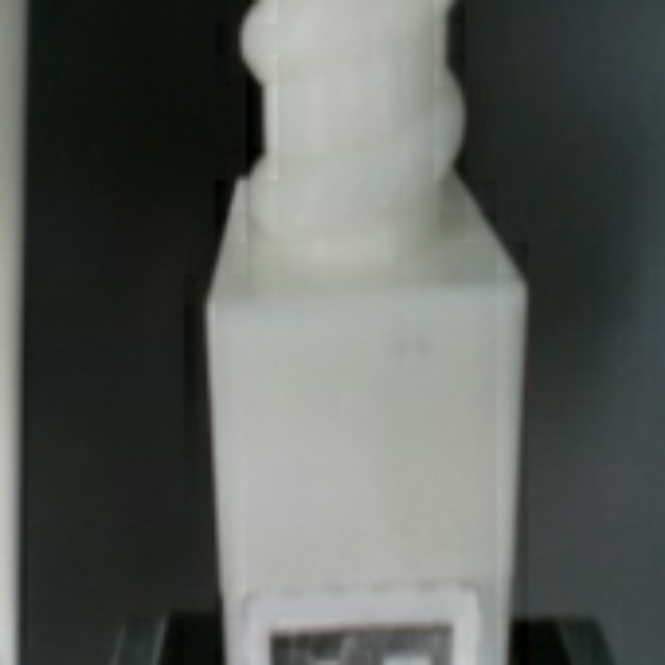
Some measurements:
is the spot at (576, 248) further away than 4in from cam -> yes
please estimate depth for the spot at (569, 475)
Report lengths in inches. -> ~5.7in
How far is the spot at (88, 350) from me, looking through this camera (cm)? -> ~13.2cm
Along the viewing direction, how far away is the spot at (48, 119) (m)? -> ~0.124m
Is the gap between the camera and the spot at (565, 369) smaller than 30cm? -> yes
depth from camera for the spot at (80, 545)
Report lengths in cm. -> ~14.0cm
